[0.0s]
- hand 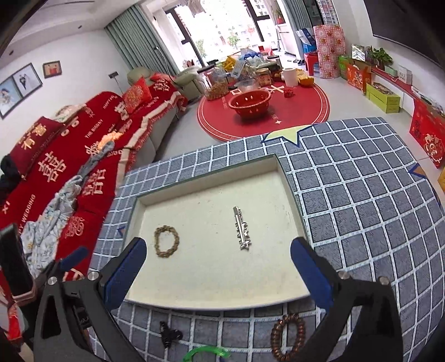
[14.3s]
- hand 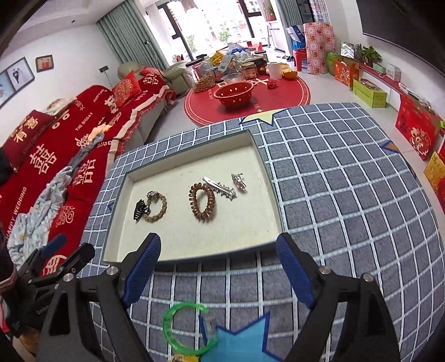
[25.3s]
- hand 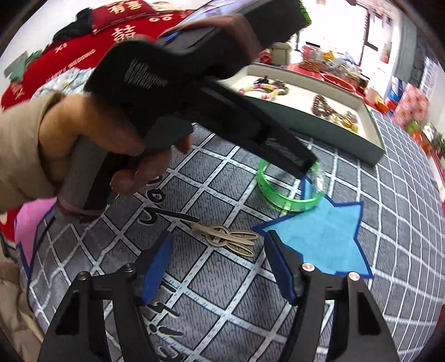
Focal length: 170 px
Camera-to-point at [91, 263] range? Around 123 millimetres
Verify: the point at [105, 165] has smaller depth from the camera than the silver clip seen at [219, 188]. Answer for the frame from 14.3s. No
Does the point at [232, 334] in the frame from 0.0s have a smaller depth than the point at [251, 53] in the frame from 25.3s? No
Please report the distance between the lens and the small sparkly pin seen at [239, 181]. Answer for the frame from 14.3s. Around 270 millimetres
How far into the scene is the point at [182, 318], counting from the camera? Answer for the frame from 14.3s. Around 176 millimetres
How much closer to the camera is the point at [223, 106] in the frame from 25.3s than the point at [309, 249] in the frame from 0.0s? 24 millimetres
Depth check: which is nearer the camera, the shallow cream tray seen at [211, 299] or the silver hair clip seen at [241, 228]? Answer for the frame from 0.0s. The shallow cream tray
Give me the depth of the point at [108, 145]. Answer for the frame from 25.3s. Around 61 millimetres
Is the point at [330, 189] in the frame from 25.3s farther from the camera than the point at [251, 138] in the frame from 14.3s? No
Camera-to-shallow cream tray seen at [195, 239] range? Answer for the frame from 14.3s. Around 239 millimetres
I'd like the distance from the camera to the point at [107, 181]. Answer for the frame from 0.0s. Around 896 millimetres
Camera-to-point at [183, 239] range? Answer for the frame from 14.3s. Around 245 millimetres
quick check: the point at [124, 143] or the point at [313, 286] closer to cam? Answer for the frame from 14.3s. The point at [313, 286]
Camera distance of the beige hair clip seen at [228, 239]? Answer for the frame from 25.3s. Around 135 millimetres
